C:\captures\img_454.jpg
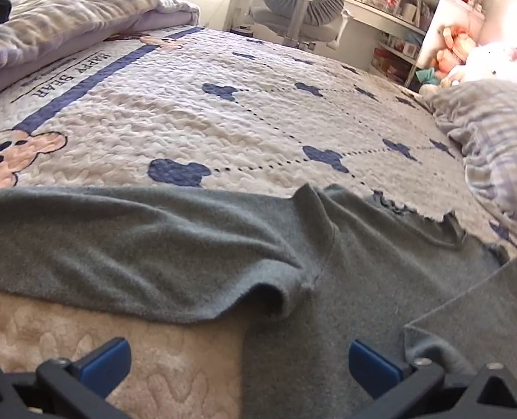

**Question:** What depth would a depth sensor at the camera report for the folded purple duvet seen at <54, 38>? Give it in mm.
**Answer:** 436

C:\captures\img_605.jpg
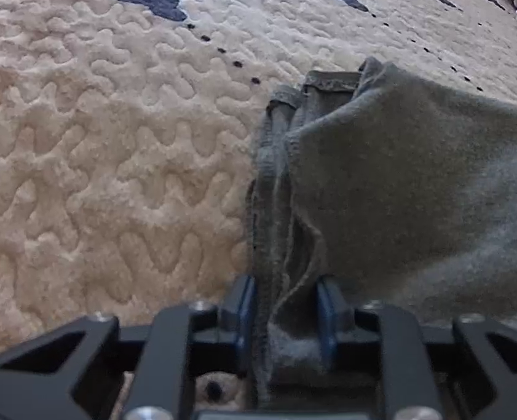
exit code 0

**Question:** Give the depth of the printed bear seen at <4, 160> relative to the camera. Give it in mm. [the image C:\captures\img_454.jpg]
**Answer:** 257

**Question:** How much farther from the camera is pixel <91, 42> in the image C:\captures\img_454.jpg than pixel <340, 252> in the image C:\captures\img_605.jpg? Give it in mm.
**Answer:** 425

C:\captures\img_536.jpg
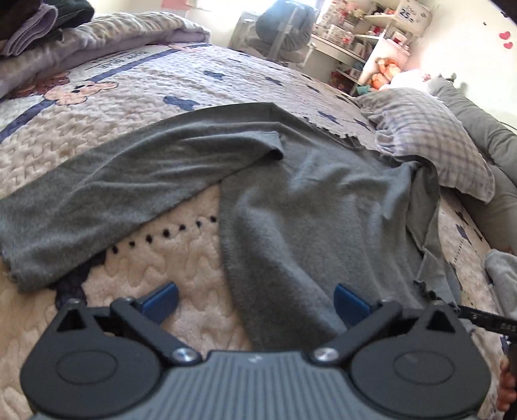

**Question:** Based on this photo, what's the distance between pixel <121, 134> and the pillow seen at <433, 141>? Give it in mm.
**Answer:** 736

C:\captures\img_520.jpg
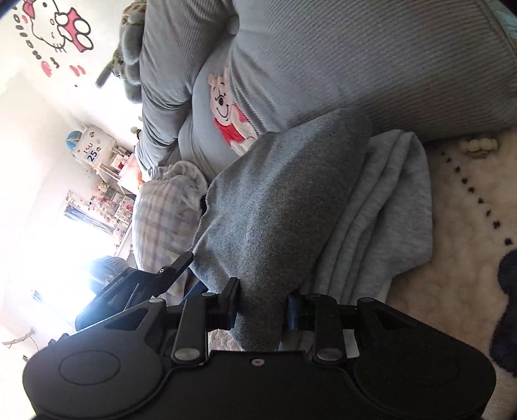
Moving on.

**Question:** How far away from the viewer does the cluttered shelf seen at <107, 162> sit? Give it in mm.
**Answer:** 1798

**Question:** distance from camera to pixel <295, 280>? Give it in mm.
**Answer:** 110

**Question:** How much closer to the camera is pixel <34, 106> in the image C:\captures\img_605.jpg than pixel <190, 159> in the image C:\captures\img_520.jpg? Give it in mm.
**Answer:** 374

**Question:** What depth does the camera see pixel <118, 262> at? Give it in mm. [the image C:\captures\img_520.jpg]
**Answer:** 1656

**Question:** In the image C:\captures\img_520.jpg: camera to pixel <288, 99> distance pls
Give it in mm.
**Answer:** 196

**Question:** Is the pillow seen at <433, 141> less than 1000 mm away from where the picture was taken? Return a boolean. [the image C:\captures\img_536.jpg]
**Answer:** true

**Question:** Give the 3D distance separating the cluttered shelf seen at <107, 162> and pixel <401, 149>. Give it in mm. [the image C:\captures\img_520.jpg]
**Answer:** 2280

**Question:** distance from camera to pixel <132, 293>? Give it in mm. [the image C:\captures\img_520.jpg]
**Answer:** 181

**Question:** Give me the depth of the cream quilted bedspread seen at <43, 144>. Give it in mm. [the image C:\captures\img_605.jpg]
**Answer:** 174

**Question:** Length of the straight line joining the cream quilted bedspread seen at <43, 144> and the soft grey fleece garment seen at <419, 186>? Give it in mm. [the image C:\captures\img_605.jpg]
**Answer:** 158

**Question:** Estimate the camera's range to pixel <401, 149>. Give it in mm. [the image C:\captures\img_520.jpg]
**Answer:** 123

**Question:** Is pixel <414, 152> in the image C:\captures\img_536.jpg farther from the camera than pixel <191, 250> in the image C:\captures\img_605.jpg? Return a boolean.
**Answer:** true

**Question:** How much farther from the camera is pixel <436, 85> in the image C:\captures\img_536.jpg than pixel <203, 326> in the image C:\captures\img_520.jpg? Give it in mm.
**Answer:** 789

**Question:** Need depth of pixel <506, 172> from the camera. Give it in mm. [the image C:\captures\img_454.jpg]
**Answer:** 522

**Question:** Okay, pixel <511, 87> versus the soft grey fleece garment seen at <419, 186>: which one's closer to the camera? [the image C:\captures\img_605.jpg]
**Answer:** soft grey fleece garment seen at <419, 186>

